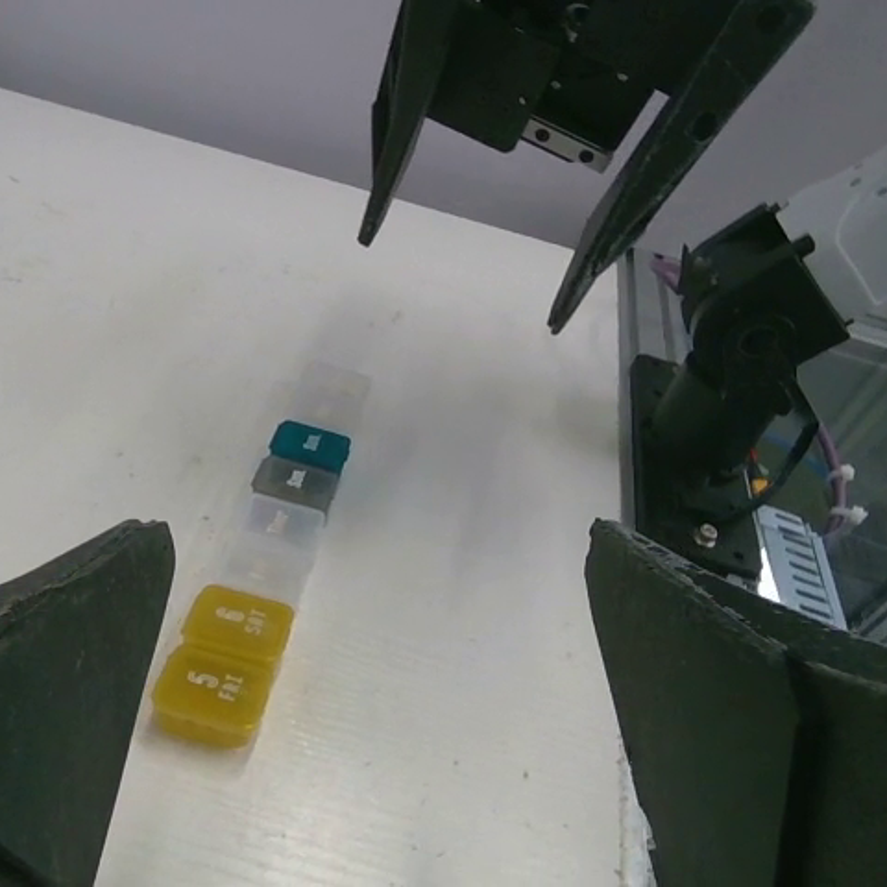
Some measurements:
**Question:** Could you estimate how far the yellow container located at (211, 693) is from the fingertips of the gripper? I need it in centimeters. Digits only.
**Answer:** 15.3

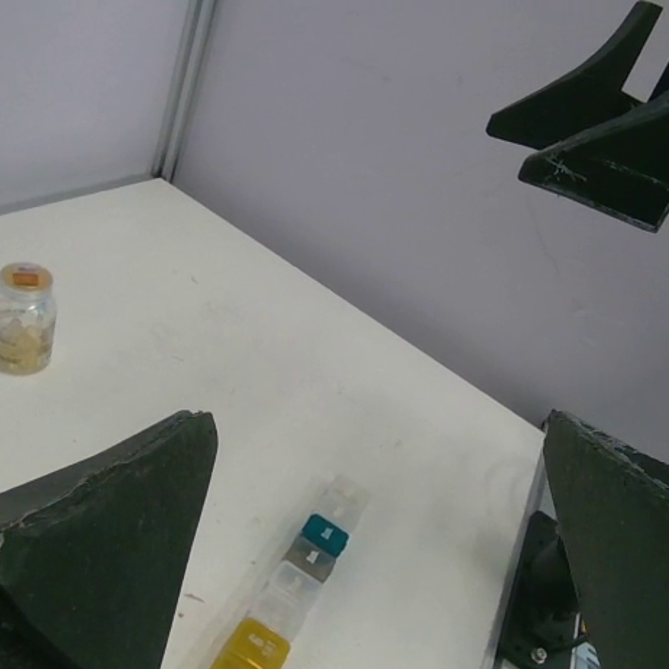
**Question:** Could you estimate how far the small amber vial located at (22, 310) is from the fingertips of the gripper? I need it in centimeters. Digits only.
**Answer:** 44.3

